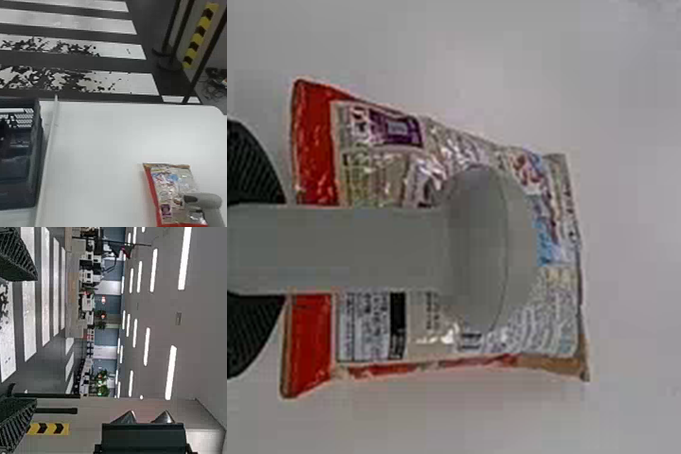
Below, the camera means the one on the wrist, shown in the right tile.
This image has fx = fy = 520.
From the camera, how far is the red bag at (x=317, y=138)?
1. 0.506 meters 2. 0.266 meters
2
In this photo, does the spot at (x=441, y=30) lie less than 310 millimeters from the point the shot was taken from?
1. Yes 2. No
2
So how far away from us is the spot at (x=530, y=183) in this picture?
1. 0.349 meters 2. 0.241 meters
1
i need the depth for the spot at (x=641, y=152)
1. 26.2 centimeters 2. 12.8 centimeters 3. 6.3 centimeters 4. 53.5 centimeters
4
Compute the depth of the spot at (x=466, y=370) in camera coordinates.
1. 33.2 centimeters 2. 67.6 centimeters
1
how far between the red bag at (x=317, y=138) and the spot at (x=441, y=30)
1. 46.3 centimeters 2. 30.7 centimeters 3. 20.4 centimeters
3
